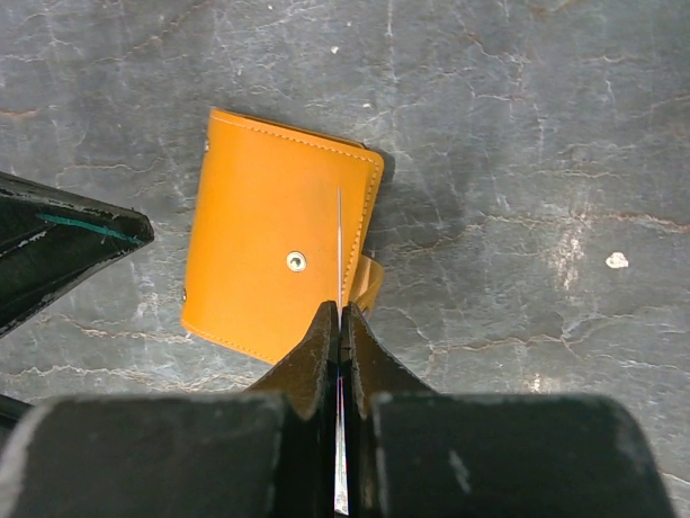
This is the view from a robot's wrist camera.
Could you check which is nearer to the camera, the surface at (376, 141) or the surface at (90, 431)? Should be the surface at (90, 431).
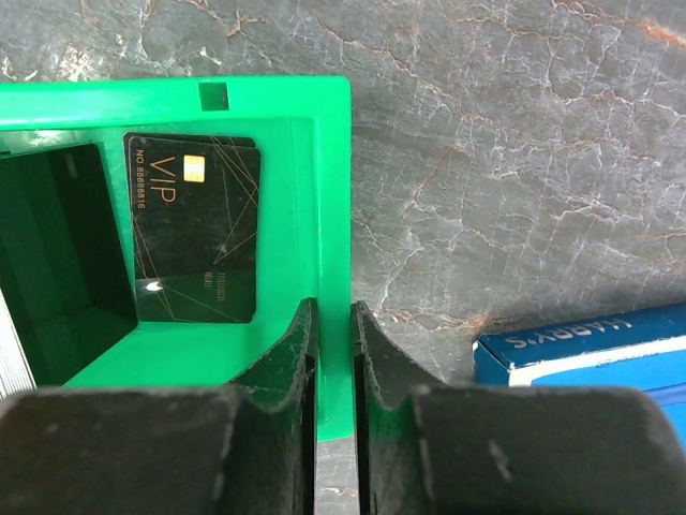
Could you check which is nearer to the camera, the surface at (558, 207) or the surface at (392, 105)? Should be the surface at (392, 105).
